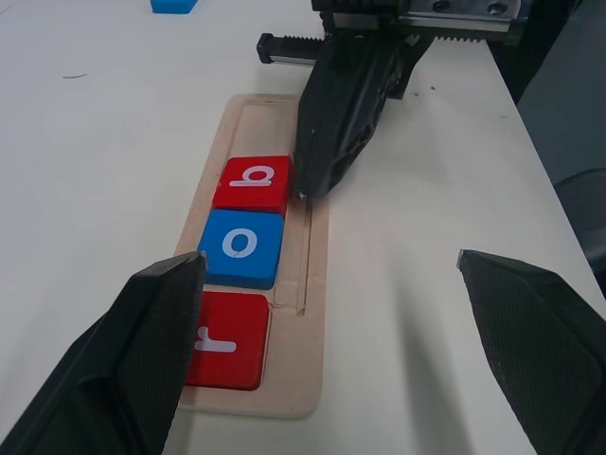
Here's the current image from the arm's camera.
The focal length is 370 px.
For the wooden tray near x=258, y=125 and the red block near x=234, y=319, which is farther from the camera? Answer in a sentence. As for the wooden tray near x=258, y=125 and the red block near x=234, y=319, the farther away is the wooden tray.
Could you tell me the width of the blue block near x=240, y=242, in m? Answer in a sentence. The estimated width of the blue block near x=240, y=242 is 0.03 metres.
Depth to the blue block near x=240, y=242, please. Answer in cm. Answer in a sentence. The blue block near x=240, y=242 appears at a camera distance of 14 centimetres.
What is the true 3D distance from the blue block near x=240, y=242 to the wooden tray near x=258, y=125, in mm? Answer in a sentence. Measured point to point, the blue block near x=240, y=242 and the wooden tray near x=258, y=125 are 83 millimetres apart.
